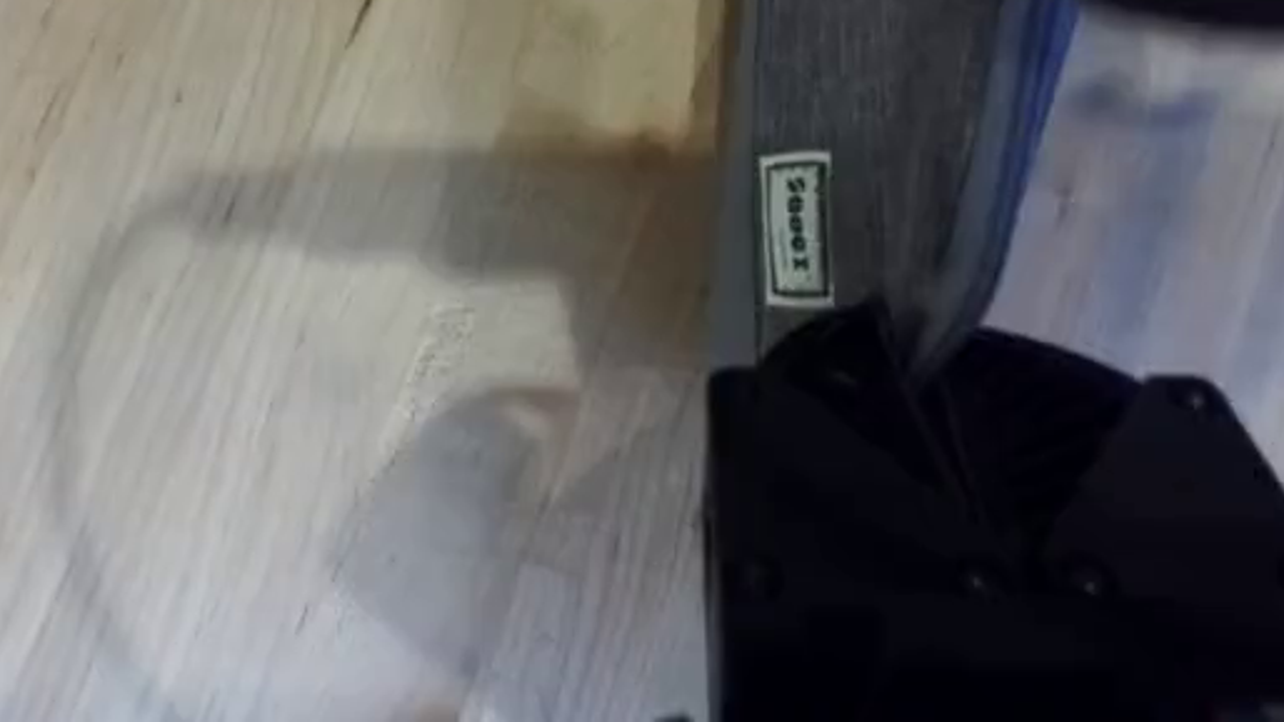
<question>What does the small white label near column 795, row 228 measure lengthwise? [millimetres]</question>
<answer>36 mm or so.</answer>
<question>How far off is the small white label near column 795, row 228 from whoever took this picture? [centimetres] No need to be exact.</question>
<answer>About 21 cm from the camera.</answer>
